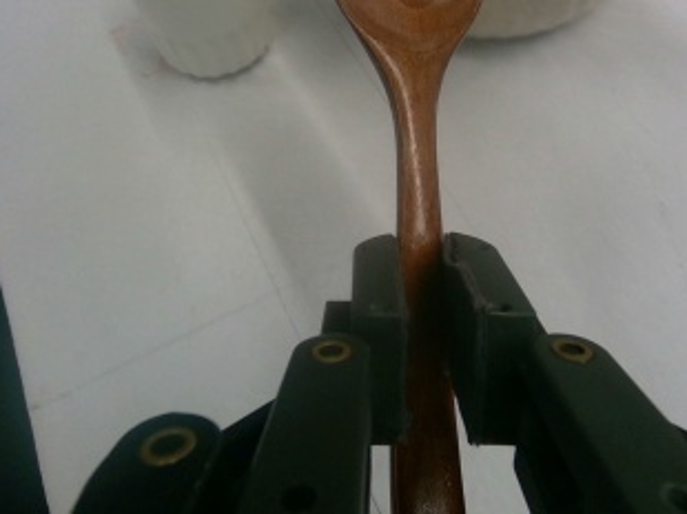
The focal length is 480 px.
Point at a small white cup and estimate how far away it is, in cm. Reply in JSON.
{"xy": [211, 21], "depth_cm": 22.3}
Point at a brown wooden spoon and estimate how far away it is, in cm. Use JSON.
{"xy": [408, 18], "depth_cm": 10.4}
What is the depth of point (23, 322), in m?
0.207
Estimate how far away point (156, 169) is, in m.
0.238
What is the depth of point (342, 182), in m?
0.234
